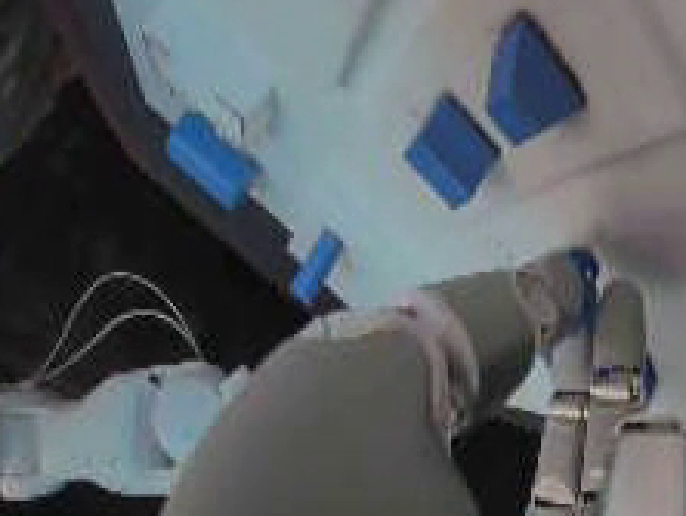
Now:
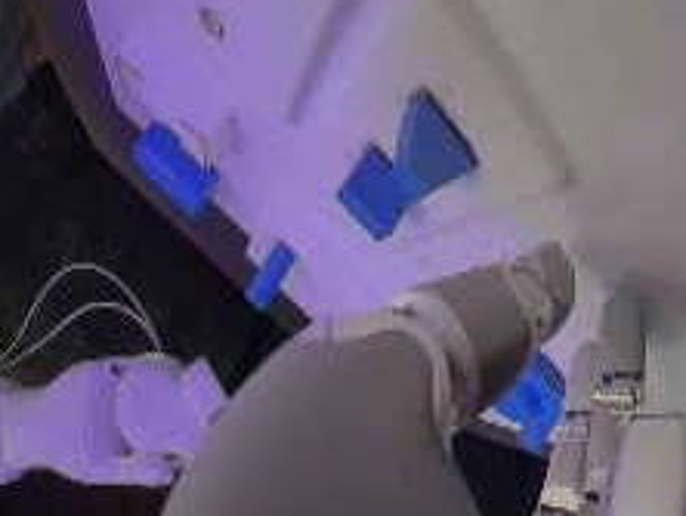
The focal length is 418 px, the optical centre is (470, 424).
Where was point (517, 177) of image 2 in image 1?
[631, 120]
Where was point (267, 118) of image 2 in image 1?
[314, 83]
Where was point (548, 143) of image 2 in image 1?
[672, 77]
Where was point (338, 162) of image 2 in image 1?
[402, 123]
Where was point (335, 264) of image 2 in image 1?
[388, 250]
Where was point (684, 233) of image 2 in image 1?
out of view
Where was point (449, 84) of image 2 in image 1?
[555, 4]
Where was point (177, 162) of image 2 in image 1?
[213, 151]
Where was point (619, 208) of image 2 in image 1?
out of view
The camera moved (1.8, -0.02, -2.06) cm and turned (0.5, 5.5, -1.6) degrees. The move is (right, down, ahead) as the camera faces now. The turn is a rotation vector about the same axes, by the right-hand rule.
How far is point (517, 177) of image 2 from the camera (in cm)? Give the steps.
In image 1: (631, 120)
Lens distortion: too large to triangulate
Depth ~ 10.9 cm
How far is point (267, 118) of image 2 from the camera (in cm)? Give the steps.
In image 1: (314, 83)
Lens distortion: too large to triangulate
Depth ~ 15.0 cm
